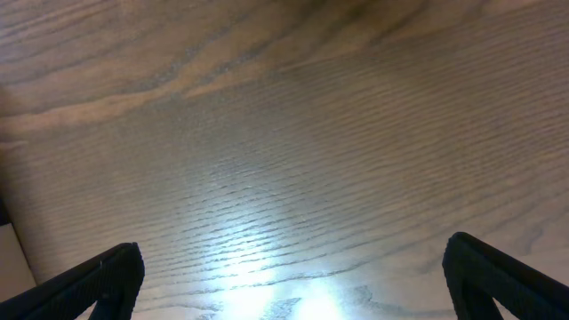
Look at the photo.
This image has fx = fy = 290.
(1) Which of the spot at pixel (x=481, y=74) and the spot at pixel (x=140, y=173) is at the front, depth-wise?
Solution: The spot at pixel (x=481, y=74)
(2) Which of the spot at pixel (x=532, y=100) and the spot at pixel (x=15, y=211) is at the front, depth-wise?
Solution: The spot at pixel (x=532, y=100)
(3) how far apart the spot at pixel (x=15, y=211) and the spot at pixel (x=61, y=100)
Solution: 4.3 inches
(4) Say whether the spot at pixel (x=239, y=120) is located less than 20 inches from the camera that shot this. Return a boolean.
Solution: True
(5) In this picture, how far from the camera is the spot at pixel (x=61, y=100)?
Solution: 8.9 inches
